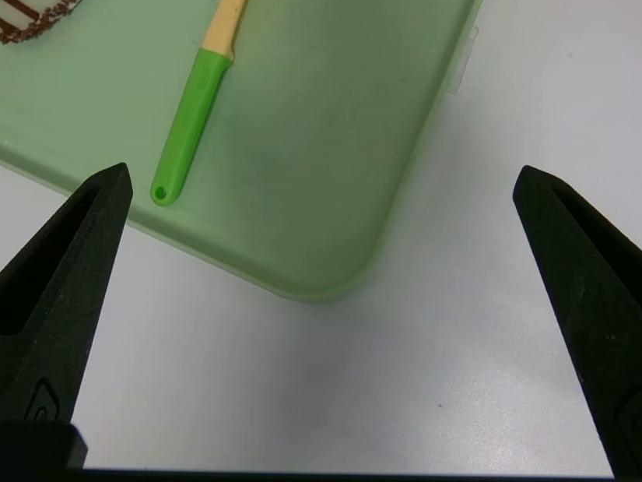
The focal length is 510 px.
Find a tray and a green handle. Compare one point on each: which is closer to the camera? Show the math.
Tray: at (57, 103), depth ≈ 27.3 cm
Green handle: at (208, 68), depth ≈ 23.6 cm
Compare the depths: 23.6 < 27.3
Answer: green handle
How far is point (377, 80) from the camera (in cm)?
22.8
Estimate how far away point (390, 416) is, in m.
0.221
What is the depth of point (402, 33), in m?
0.226
